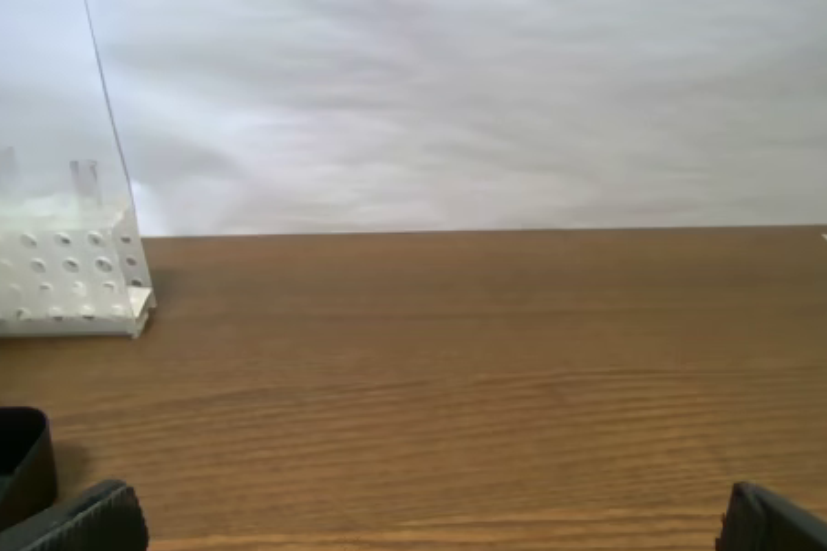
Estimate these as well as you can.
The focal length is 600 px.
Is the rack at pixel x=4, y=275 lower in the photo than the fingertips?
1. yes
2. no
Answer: 2
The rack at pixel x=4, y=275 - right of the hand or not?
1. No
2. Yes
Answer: 1
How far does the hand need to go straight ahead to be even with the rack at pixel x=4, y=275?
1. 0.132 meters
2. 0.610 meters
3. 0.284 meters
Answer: 3
